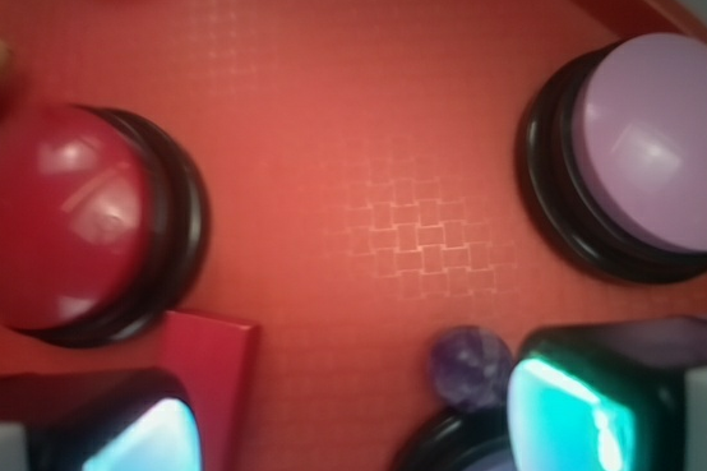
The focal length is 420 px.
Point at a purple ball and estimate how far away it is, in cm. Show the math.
Position in the image: (471, 364)
Edges: (459, 410), (480, 328)
Size in the image = √((480 - 459)² + (410 - 328)²) = 85 px
Physical size ≈ 2.5 cm
Depth = focal length · physical size / size in the image = 420 · 2.5 / 85 = 12.4 cm
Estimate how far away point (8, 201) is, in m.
0.117
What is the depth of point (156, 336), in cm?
14.4
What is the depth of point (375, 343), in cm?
14.4
